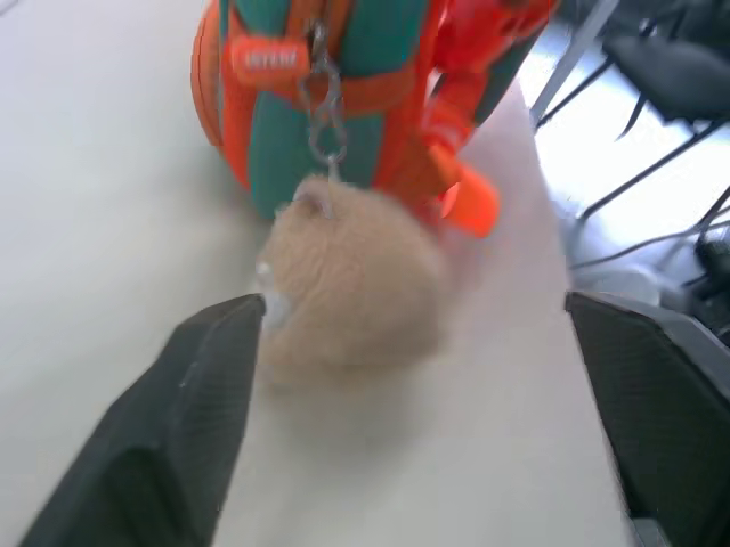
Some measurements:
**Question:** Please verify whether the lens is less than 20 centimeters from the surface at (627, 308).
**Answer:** yes

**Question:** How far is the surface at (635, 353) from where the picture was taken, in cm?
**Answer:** 7.7 centimeters

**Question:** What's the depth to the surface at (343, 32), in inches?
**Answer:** 5.5 inches

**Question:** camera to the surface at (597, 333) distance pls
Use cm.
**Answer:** 9.1 centimeters

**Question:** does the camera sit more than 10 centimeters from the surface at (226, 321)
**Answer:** no

